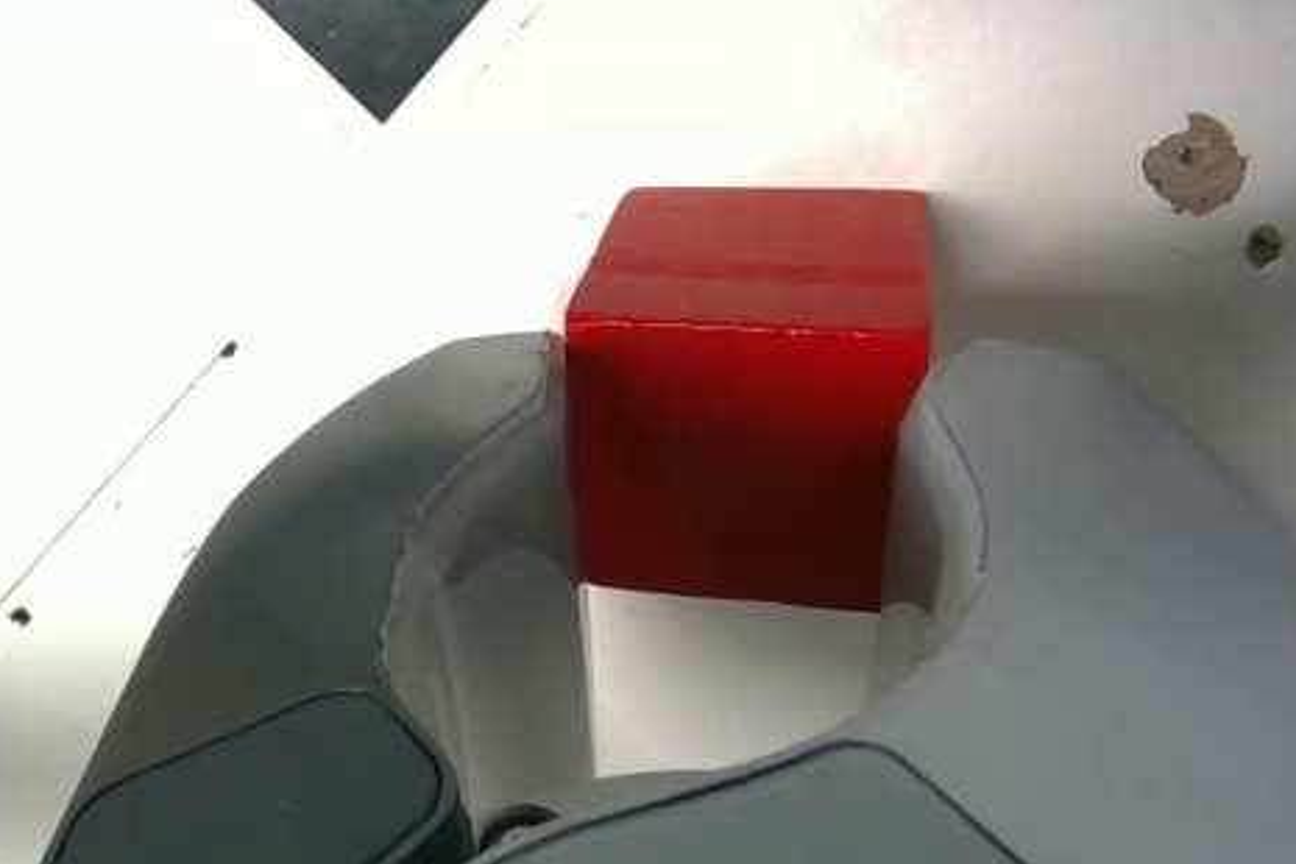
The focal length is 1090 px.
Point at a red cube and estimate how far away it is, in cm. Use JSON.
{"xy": [745, 319], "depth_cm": 11.3}
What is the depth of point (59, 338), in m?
0.195
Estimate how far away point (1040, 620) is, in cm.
7.1
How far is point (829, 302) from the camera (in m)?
0.115
